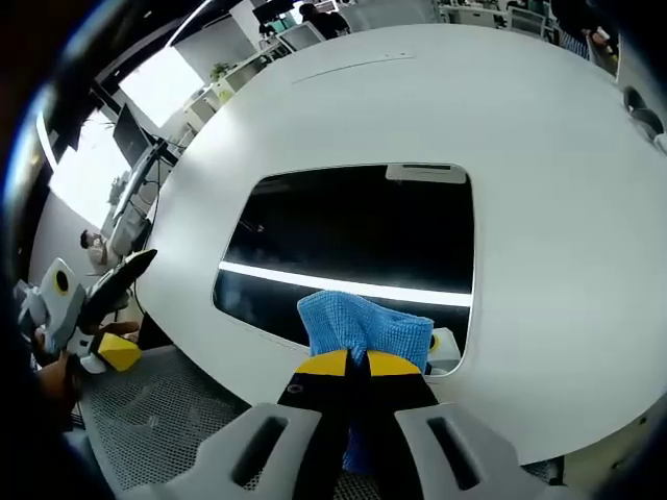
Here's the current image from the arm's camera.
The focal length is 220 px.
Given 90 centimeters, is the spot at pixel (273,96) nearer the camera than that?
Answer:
Yes.
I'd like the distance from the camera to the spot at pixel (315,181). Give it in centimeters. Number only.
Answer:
20.8
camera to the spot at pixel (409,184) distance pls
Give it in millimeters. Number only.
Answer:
168
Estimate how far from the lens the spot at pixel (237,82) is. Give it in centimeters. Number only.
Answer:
248.7
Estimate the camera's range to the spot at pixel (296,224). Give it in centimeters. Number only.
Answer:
19.2
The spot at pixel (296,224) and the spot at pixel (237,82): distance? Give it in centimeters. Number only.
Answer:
403.1
